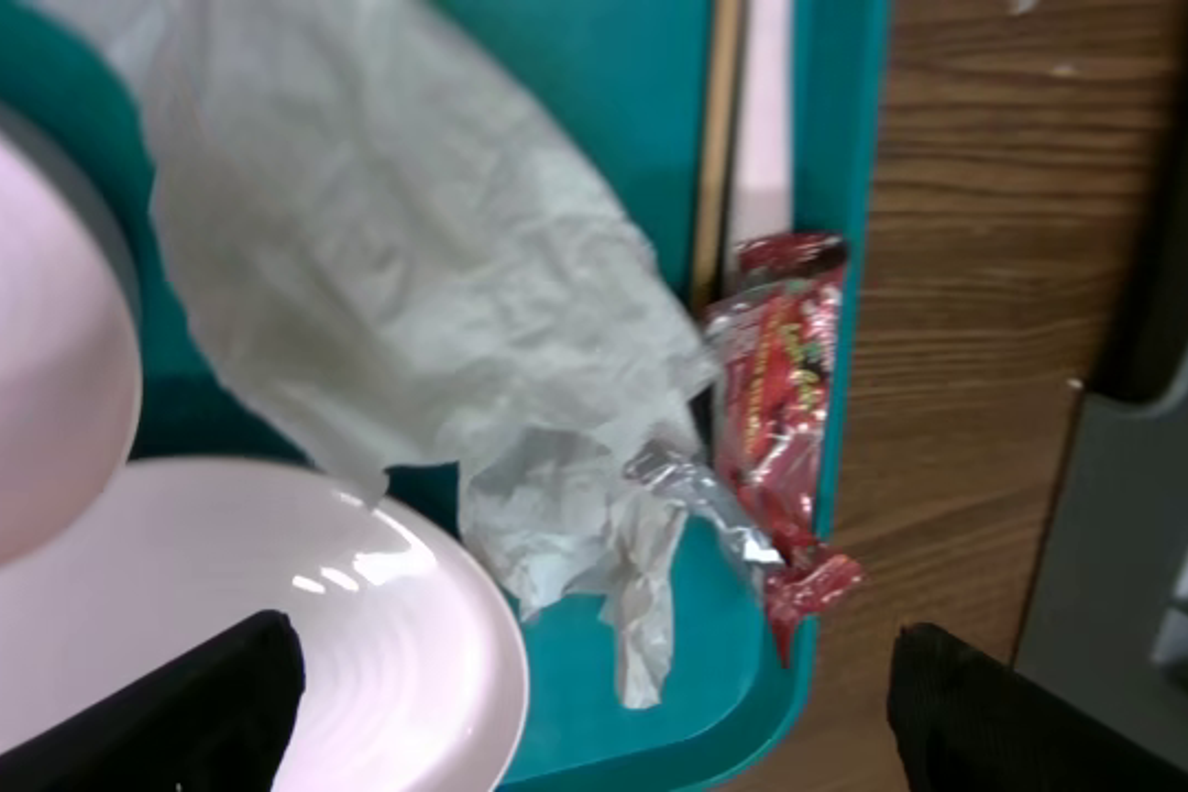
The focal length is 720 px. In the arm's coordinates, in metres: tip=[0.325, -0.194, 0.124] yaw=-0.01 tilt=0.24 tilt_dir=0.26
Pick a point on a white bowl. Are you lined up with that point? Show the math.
White bowl: at (16, 359)
Where the gripper would land: (520, 428)
Error right in the image ≈ -0.122 m
Error up in the image ≈ 0.005 m
Image right, in the arm's axes = (cos(yaw), sin(yaw)) = (cos(-0.01), sin(-0.01)) = (1.000, -0.010)
Image up, in the arm's axes = (-sin(yaw), cos(yaw)) = (0.010, 1.000)
Move = error right · image right + error up · image up = -0.122 · (1.000, -0.010) + 0.005 · (0.010, 1.000) = (-0.122, 0.006) m
Target = tip + move = (0.325, -0.194) + (-0.122, 0.006) = (0.203, -0.188) m
Distance to move = √((-0.122)² + 0.006²) = 0.122 m
Lined up (within 0.02 m)? 0.122 ≥ 0.02, so no
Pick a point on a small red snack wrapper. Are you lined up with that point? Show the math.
Small red snack wrapper: at (775, 322)
Where the gripper would land: (520, 428)
Error right in the image ≈ 0.083 m
Error up in the image ≈ 0.007 m
Image right, in the arm's axes = (cos(yaw), sin(yaw)) = (cos(-0.01), sin(-0.01)) = (1.000, -0.010)
Image up, in the arm's axes = (-sin(yaw), cos(yaw)) = (0.010, 1.000)
Move = error right · image right + error up · image up = 0.083 · (1.000, -0.010) + 0.007 · (0.010, 1.000) = (0.083, 0.006) m
Target = tip + move = (0.325, -0.194) + (0.083, 0.006) = (0.408, -0.188) m
Distance to move = √(0.083² + 0.006²) = 0.083 m
Lined up (within 0.02 m)? 0.083 ≥ 0.02, so no
